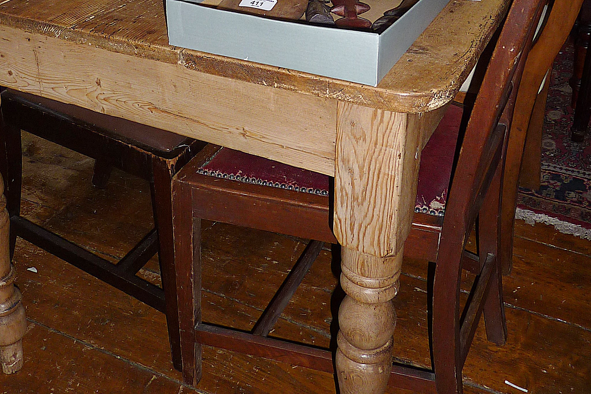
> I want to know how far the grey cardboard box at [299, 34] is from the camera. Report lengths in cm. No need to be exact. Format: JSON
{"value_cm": 141}
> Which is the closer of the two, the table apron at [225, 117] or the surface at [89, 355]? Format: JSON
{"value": "table apron at [225, 117]"}
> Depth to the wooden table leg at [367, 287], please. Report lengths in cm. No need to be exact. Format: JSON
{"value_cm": 163}
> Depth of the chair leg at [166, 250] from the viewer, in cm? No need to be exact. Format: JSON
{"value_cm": 200}
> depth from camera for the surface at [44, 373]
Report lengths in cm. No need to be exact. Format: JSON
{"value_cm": 221}
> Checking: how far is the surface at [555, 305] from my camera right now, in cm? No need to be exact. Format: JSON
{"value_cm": 236}
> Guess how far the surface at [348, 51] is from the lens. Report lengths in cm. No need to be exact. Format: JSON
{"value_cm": 139}
